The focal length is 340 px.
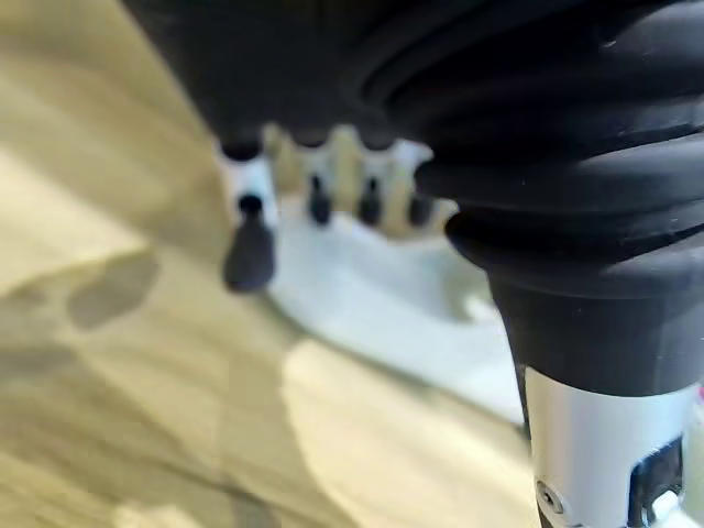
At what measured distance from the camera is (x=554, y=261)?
0.211 feet

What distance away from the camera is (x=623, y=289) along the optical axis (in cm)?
6.1

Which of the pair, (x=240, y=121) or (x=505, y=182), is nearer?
(x=505, y=182)

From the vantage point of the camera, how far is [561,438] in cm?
8.9

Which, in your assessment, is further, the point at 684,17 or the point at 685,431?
the point at 685,431

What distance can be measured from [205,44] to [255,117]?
22mm

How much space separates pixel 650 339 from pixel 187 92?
12.6 centimetres

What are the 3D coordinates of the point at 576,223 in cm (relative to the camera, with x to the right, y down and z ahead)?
(3.9, -1.1, 6.2)

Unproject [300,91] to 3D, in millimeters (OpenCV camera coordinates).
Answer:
(-15, -48, 86)

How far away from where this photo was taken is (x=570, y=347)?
76 mm

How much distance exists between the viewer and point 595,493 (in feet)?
0.30

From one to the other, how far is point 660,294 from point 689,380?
0.137 feet

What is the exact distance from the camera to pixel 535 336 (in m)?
0.08

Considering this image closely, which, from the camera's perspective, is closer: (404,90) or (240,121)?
(404,90)

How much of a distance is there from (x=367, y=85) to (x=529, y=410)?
9.8cm

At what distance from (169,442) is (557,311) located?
201 mm

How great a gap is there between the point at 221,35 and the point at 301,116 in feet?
0.08

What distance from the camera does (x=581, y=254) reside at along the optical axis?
0.205ft

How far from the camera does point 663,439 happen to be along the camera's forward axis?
0.267 feet

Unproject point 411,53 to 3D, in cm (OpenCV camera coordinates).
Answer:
(0.9, -4.2, 6.3)

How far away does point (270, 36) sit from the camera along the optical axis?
7.3 cm
